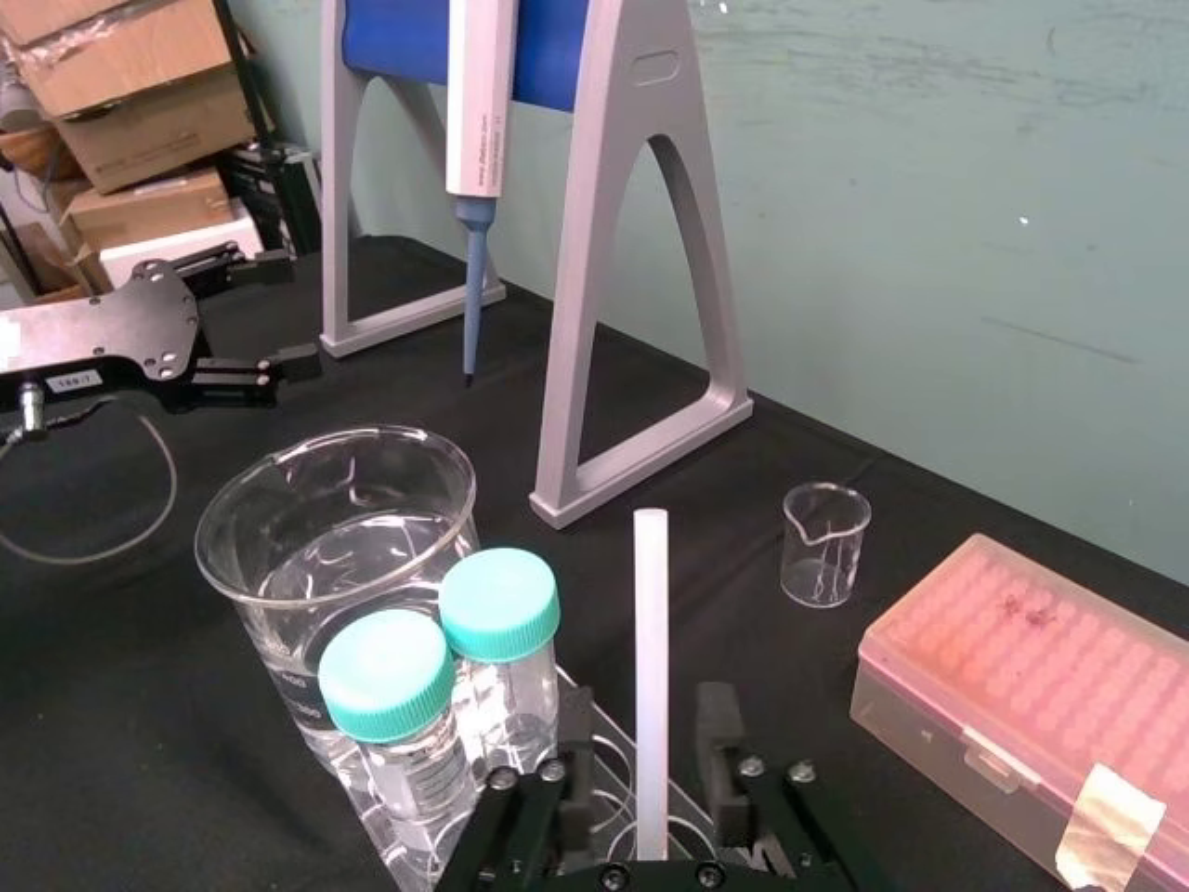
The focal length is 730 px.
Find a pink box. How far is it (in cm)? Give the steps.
Position in the image: (1006, 679)
Edge pixels: (992, 826), (1110, 602)
Size in the image = √((1110 − 992)² + (826 − 602)²) = 253 px
Real size ≈ 9.5 cm
Depth = focal length × real size / size in the image = 730 × 9.5 / 253 = 27.4 cm
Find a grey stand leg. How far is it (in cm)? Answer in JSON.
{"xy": [641, 78], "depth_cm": 31.4}
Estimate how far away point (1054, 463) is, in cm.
64.3
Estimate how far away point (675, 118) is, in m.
0.34
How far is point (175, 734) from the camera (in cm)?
31.6
